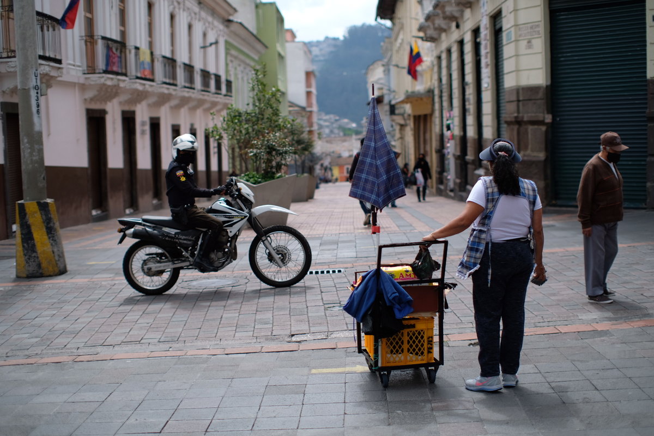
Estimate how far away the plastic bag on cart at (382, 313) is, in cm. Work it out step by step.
Opposite edges: (376, 293), (402, 329)
Real size ≈ 29.2 cm
Apparent size = sqrt((402 - 376)^2 + (329 - 293)^2) = 44 px
Focal length ≈ 780 px
Distance = focal length * real size / apparent size = 780 * 29.2 / 44 = 517.6 cm
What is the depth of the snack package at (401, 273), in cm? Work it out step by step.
Opposite edges: (381, 268), (416, 278)
Real size ≈ 25.7 cm
Apparent size = sqrt((416 - 381)^2 + (278 - 268)^2) = 36 px
Distance = focal length * real size / apparent size = 780 * 25.7 / 36 = 556.8 cm
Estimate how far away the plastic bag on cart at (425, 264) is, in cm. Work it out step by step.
Opposite edges: (420, 246), (438, 270)
Real size ≈ 20.2 cm
Apparent size = sqrt((438 - 420)^2 + (270 - 246)^2) = 30 px
Distance = focal length * real size / apparent size = 780 * 20.2 / 30 = 525.2 cm
